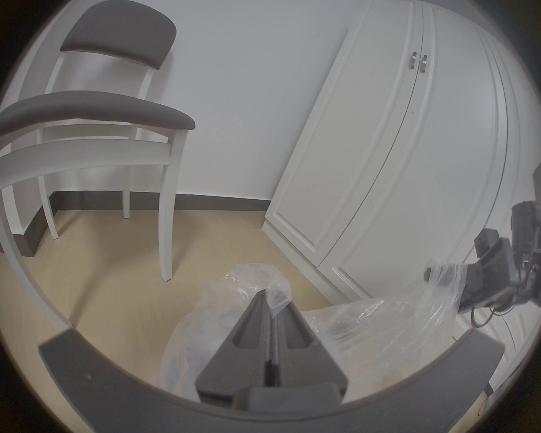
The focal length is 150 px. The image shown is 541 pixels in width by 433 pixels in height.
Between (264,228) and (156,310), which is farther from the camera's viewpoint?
(264,228)

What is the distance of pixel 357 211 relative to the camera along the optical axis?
47.1 cm

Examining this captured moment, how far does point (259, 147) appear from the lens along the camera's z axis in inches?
30.66

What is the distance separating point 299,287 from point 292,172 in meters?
0.522

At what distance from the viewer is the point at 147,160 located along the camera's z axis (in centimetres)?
18.6

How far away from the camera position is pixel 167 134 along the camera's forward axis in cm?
20.1

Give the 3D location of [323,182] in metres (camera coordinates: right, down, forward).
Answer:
(0.216, -0.142, 0.566)

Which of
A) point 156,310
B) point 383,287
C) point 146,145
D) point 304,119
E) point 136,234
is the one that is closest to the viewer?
point 146,145

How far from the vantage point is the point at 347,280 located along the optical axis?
1.611 ft

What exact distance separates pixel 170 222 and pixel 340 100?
0.752 meters

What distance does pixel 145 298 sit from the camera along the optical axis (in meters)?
0.288

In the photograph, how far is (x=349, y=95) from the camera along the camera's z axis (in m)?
0.447

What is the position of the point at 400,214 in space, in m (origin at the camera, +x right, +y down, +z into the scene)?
(0.413, -0.009, 0.366)

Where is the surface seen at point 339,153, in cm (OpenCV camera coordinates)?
(26.9, -25.0, 50.9)

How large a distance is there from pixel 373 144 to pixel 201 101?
27.20 inches

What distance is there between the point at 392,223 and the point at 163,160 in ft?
2.033

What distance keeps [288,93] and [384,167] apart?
2.145ft

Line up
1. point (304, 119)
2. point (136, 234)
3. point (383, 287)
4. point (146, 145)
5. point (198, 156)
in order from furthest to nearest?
point (304, 119), point (198, 156), point (136, 234), point (383, 287), point (146, 145)

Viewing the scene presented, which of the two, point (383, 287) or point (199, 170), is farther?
point (199, 170)

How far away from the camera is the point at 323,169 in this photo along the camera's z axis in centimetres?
56.2

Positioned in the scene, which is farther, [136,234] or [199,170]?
[199,170]

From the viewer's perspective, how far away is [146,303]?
278 mm

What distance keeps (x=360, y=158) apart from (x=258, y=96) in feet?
1.843
